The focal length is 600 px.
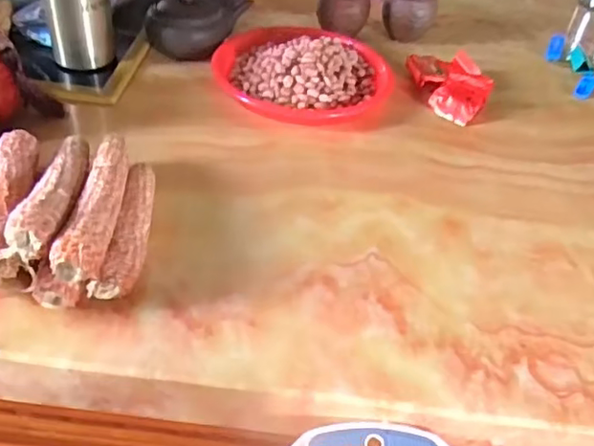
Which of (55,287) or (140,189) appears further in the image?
(140,189)

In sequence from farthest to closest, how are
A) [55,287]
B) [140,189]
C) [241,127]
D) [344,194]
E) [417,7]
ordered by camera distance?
[417,7]
[241,127]
[344,194]
[140,189]
[55,287]

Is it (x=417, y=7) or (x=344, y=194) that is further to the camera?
(x=417, y=7)

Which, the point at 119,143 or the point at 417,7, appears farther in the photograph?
the point at 417,7

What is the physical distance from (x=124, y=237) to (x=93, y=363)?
9.3 cm

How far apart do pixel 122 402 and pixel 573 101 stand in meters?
0.609

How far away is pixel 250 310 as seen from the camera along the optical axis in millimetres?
444

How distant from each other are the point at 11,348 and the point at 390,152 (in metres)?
0.383

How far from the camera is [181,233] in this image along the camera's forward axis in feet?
1.629

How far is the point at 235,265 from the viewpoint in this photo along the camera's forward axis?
1.559 ft

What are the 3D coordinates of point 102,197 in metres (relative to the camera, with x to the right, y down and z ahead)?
(-0.143, -0.019, 0.441)

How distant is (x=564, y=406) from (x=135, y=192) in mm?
351

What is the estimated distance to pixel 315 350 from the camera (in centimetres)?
42.1

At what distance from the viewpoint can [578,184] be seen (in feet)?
1.940

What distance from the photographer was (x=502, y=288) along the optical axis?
0.476 m

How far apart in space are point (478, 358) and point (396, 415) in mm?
75

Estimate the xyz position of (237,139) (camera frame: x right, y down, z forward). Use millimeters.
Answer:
(-59, -83, 592)

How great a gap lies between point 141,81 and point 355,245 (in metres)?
0.324

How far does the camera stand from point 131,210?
0.469 m

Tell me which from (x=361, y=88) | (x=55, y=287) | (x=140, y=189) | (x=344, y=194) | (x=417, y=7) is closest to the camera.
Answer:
(x=55, y=287)

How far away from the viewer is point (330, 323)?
440 millimetres

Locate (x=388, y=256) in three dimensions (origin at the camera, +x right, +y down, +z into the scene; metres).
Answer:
(0.076, 0.028, 0.496)

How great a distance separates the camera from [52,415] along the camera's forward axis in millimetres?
527
